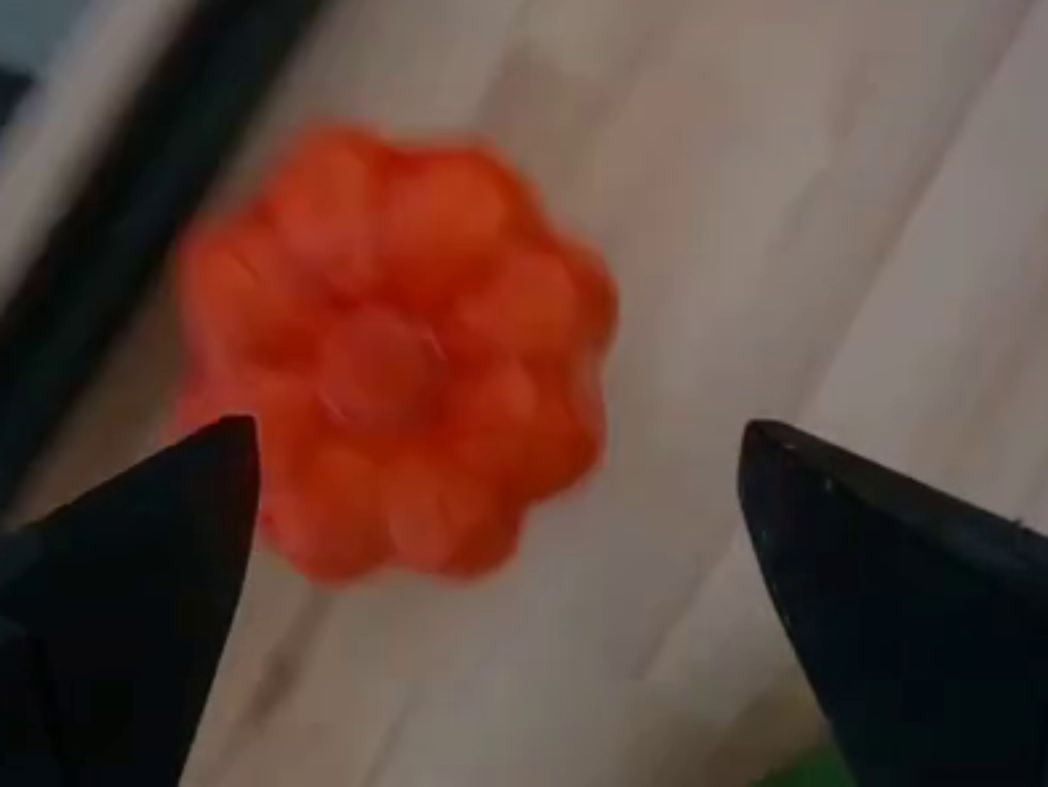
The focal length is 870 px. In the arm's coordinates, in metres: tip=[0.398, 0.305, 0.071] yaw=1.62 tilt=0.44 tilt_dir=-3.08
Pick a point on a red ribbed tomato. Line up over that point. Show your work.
Red ribbed tomato: at (390, 348)
Spot straight below the gripper: (502, 451)
Error right in the picture ≈ -0.018 m
Error up in the picture ≈ 0.017 m
Picture right, in the arm's axes = (cos(yaw), sin(yaw)) = (cos(1.62), sin(1.62)) = (-0.049, 0.999)
Picture up, in the arm's axes = (-sin(yaw), cos(yaw)) = (-0.999, -0.049)
Move = error right * picture right + error up * picture up = -0.018 * (-0.049, 0.999) + 0.017 * (-0.999, -0.049) = (-0.016, -0.019) m
Target = tip + move = (0.398, 0.305) + (-0.016, -0.019) = (0.382, 0.286) m
Distance to move = sqrt((-0.016)^2 + (-0.019)^2) = 0.025 m
Lined up already (within 0.02 m)? 0.025 >= 0.02, so no
